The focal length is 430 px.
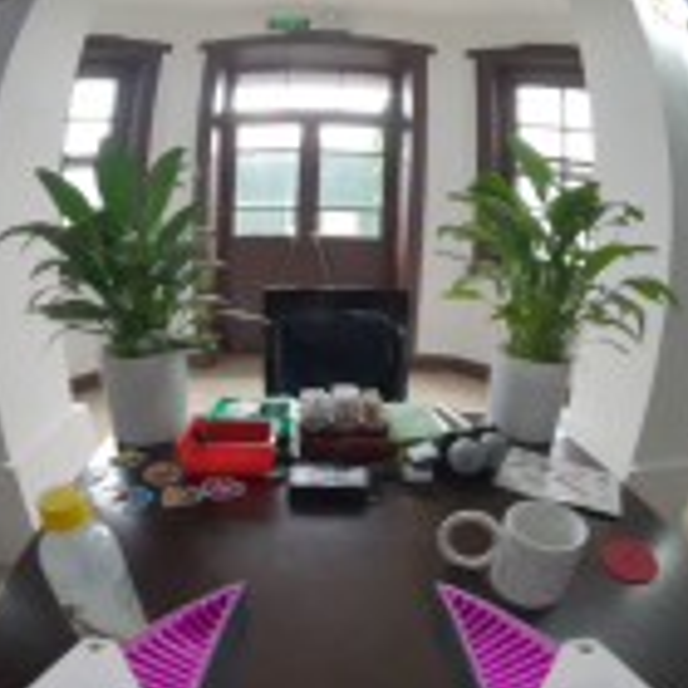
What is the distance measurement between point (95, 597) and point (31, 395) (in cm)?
132.8

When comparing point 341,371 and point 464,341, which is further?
point 464,341

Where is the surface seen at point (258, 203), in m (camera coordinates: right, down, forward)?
(-0.758, -1.291, 3.706)

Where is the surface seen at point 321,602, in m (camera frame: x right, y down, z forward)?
(-0.021, 0.247, 0.362)

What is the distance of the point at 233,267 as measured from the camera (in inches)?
149.65

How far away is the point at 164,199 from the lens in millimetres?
599

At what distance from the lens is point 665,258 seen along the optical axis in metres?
1.040

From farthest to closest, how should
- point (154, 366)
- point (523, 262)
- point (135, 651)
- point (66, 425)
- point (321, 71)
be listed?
1. point (321, 71)
2. point (66, 425)
3. point (523, 262)
4. point (154, 366)
5. point (135, 651)

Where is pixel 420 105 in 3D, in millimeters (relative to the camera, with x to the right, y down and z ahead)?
(636, -2060, 3200)

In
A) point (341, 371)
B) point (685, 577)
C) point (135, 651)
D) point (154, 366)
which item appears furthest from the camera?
point (341, 371)

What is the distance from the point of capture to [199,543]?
44.1 centimetres

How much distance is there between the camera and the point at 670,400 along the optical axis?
1.143 metres

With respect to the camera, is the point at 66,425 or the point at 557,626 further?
the point at 66,425

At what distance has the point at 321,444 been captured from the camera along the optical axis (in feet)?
2.127

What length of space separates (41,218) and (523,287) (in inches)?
58.47

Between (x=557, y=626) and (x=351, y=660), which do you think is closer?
(x=351, y=660)

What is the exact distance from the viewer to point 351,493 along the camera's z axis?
0.548 meters

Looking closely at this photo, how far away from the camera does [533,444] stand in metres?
0.734

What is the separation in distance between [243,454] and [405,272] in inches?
123.26

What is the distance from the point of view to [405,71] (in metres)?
3.278

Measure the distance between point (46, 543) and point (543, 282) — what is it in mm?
806

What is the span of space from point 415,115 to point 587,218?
9.917ft

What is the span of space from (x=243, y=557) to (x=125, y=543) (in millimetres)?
152
